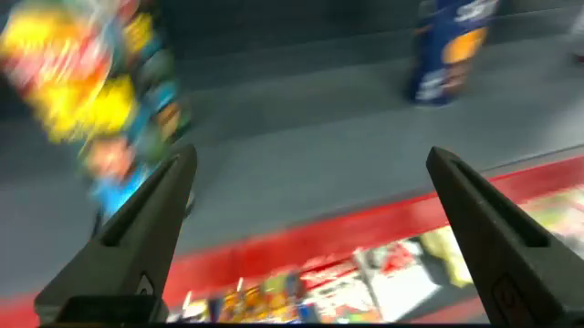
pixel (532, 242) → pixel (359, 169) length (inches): 9
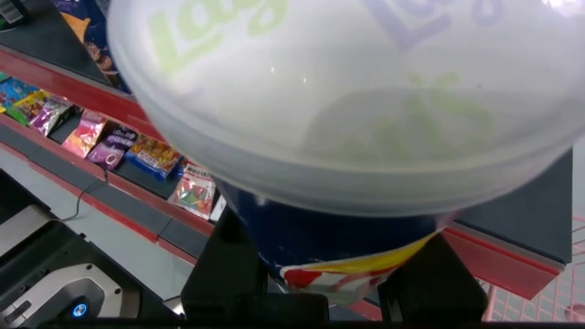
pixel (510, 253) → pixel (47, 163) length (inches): 68
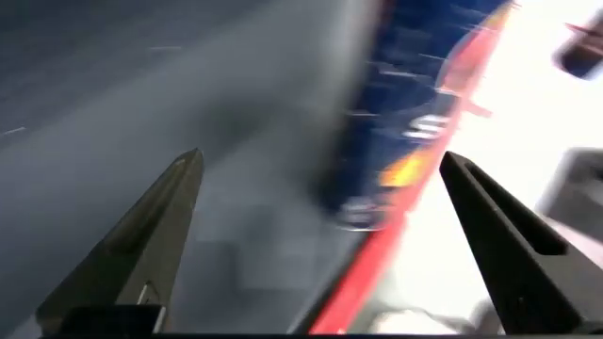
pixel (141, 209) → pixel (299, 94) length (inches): 11
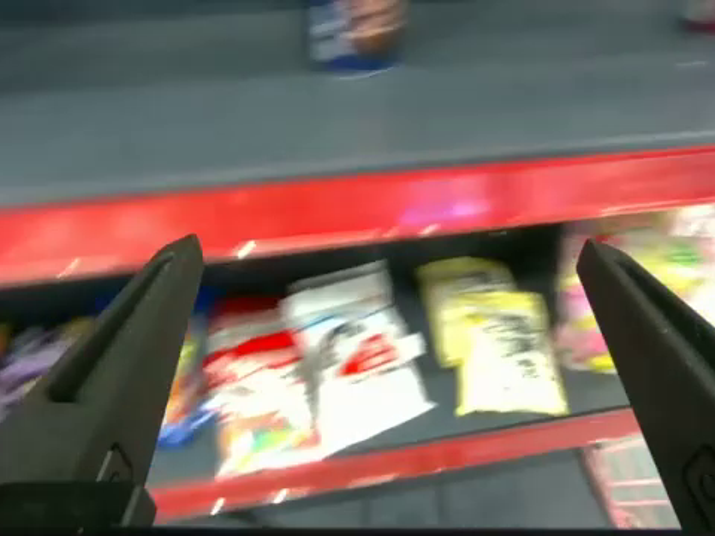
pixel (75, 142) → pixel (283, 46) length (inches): 8
